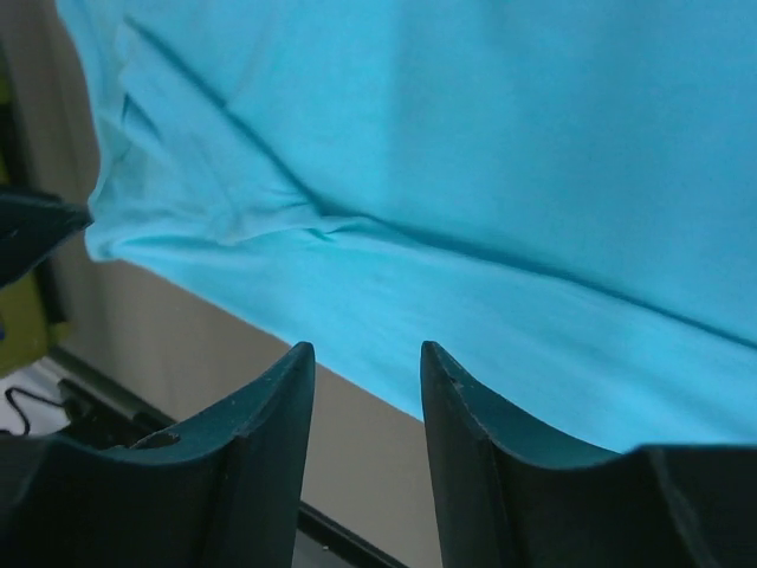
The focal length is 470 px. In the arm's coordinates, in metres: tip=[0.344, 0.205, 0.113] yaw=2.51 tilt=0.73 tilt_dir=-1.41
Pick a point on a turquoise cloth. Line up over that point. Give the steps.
Turquoise cloth: at (513, 182)
Going straight down, the gripper lands at: (474, 267)
Gap right in the image ≈ 0.014 m
Gap up in the image ≈ 0.041 m
Image right, in the arm's axes = (cos(yaw), sin(yaw)) = (cos(2.51), sin(2.51)) = (-0.807, 0.590)
Image up, in the arm's axes = (-sin(yaw), cos(yaw)) = (-0.590, -0.807)
Move = gap right × image right + gap up × image up = 0.014 × (-0.807, 0.590) + 0.041 × (-0.590, -0.807) = (-0.035, -0.025) m
Target = tip + move = (0.344, 0.205) + (-0.035, -0.025) = (0.309, 0.180) m
Length of the move = √((-0.035)² + (-0.025)²) = 0.043 m
Lined up to begin with (within 0.02 m)? 0.043 ≥ 0.02, so no
